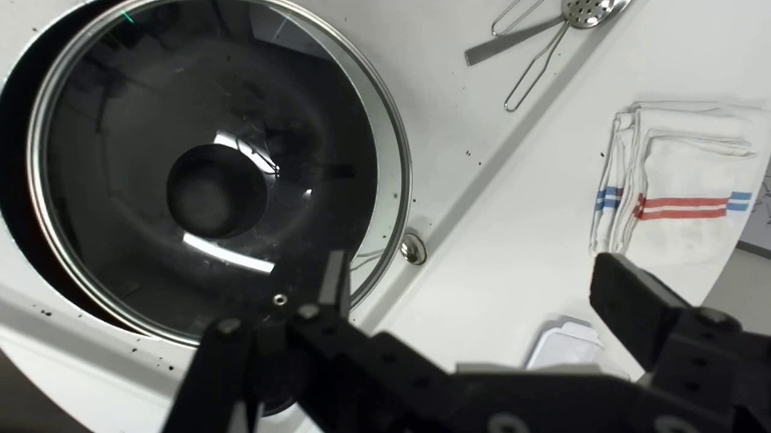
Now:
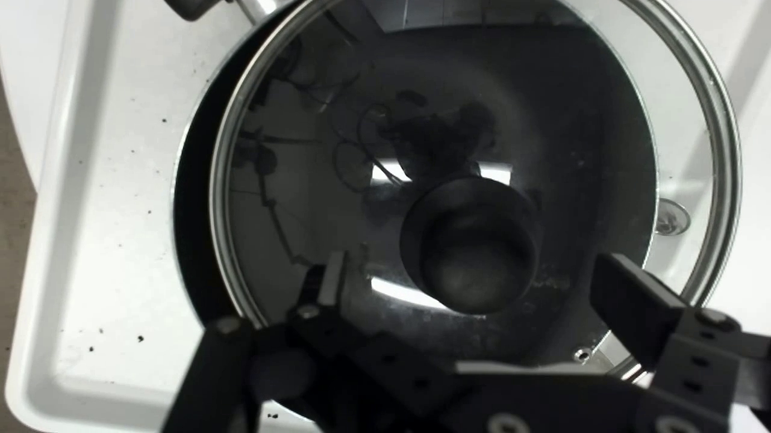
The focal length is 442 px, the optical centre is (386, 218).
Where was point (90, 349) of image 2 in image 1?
out of view
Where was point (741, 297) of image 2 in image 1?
[461, 330]
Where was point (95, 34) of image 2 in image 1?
out of view
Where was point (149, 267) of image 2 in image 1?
out of view
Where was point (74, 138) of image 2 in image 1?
out of view
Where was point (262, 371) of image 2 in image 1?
on the gripper
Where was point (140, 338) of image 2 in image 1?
out of view
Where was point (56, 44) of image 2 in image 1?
out of view
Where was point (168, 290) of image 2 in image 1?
out of view
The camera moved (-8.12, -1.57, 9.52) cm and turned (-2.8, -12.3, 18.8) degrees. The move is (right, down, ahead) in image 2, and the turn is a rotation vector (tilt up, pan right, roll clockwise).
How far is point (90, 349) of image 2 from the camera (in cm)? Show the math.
Match in image 1: out of view, so can't triangulate
Estimated depth ≈ 32.5 cm
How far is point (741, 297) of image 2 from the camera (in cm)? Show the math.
Match in image 1: (461, 330)
Lens distortion: small
Without the rotation = (461, 330) rotated by (2.8, 12.3, -18.8) degrees = (593, 267)
Parallax in x = 593 - 741 = -148 px
Pixels from centre = 593 - 386 = 207 px
Depth = (focal length · move right - pixels from centre · move ahead) / parallax = (442 · (-8.12) - 207 · 9.52) / (-148) = (-3589.04 - 1970.64) / (-148) = -5559.68 / (-148) = 37.6 cm
